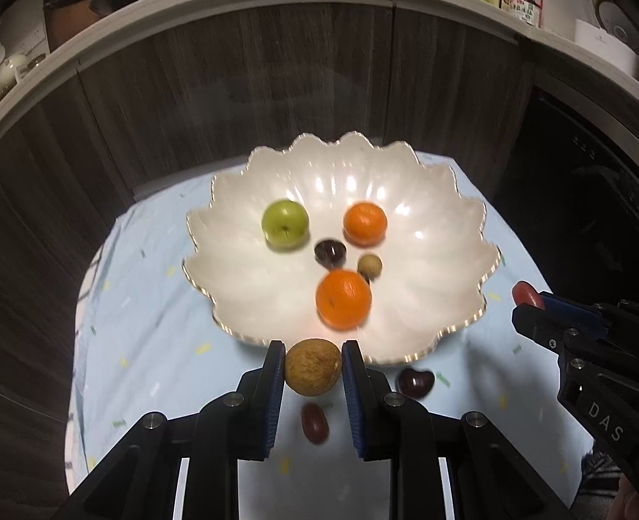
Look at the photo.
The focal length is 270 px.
Quick check: how far is the surface at (428, 324) from the surface at (351, 123) in inches? 18.4 in.
How much larger is the depth of the surface at (351, 123) than that of the surface at (158, 382) in inches? 13.0 in.
Checking: how far is the surface at (538, 329) from my camera right now in inches? 4.2 in.
